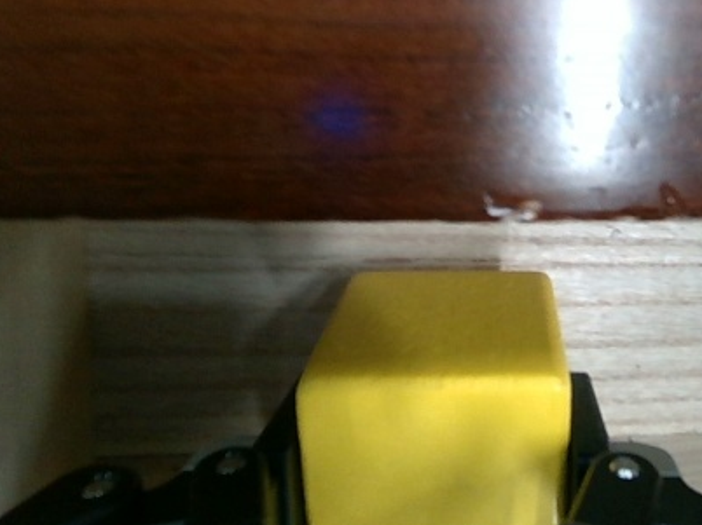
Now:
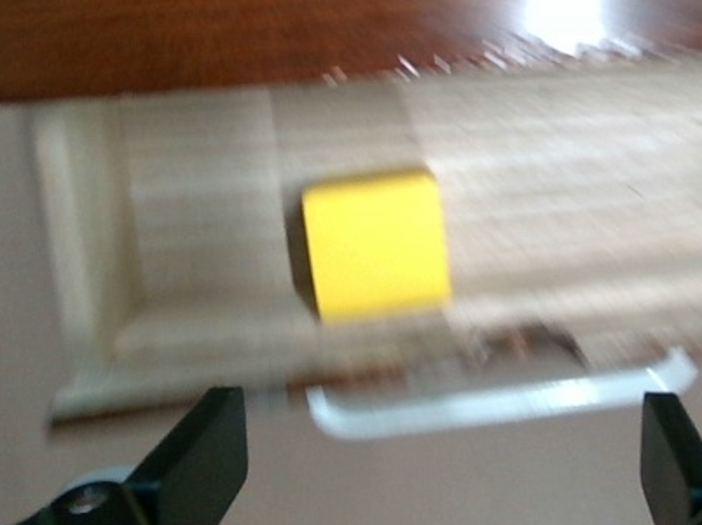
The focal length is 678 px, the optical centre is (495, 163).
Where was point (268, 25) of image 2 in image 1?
[402, 99]
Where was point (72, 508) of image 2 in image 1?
on the gripper
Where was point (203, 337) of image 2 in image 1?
out of view
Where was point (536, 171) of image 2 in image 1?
out of view
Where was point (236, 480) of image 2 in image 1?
on the gripper
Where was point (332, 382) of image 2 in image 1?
out of view
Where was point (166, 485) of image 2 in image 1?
on the gripper
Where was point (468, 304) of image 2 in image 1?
hidden
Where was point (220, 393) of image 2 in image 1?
on the gripper
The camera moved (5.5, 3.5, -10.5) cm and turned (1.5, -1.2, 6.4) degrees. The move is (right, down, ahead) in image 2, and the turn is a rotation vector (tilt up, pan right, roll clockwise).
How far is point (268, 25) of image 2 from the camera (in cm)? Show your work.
Same point in image 1: (402, 99)
Lens distortion: small
Corrected for the turn = (402, 99) rotated by (-1.5, 1.2, -6.4) degrees = (411, 127)
Shift in x = 411 - 268 = 143 px
Pixels from centre = 411 - 495 = -84 px
Depth = (focal length * move right - pixels from centre * move ahead) / shift = (678 * 5.5 - (-84) * (-10.5)) / 143 = (3729 - 882) / 143 = 2847 / 143 = 19.9 cm
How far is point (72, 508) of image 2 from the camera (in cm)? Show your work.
Same point in image 1: it moves with the camera, so can't triangulate
Estimated depth ~ 10.2 cm
